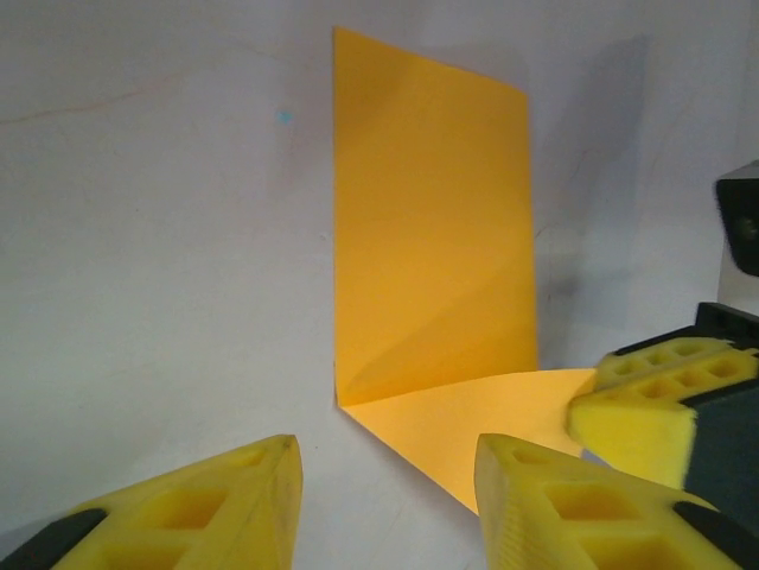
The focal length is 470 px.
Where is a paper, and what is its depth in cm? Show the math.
Position in the image: (435, 264)
Endpoints: (460, 70), (463, 501)
Span in pixels = sqrt((463 - 460)**2 + (501 - 70)**2) = 431 px
Physical span ~ 15.1 cm
Distance = focal length * physical span / span in pixels = 470 * 15.1 / 431 = 16.5 cm
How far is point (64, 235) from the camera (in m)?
0.083
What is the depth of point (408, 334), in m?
0.153
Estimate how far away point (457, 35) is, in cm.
15.3
